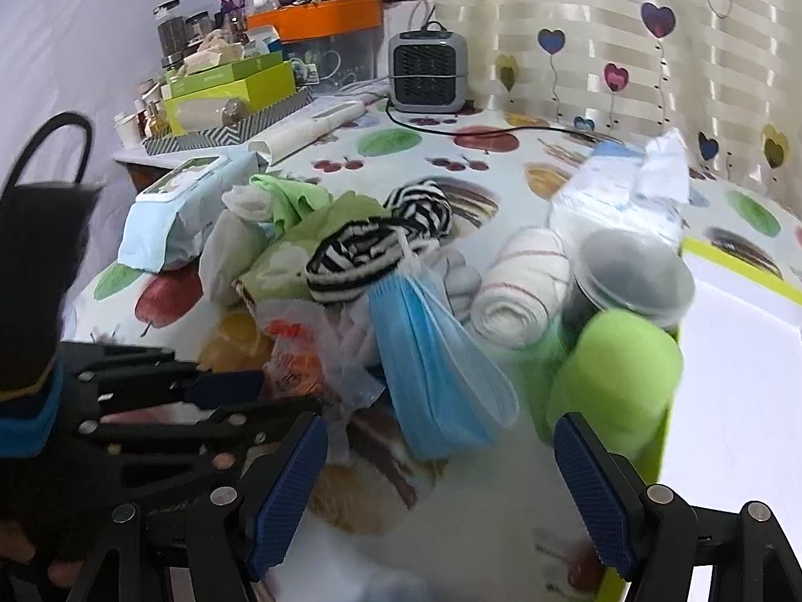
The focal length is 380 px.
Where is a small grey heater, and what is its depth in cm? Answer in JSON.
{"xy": [427, 62], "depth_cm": 45.5}
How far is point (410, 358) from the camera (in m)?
0.154
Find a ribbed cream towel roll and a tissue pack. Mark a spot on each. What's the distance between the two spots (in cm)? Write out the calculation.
Ribbed cream towel roll: pixel (516, 304), depth ≈ 19.1 cm
Tissue pack: pixel (171, 218), depth ≈ 24.7 cm
Offset across the image ≈ 27.1 cm
Depth offset = 24.7 - 19.1 = 5.6 cm
Total distance = sqrt(offset across the image^2 + depth offset^2) = sqrt(27.1^2 + 5.6^2) = 27.7 cm
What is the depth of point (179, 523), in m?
0.063
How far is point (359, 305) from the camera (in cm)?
19.2
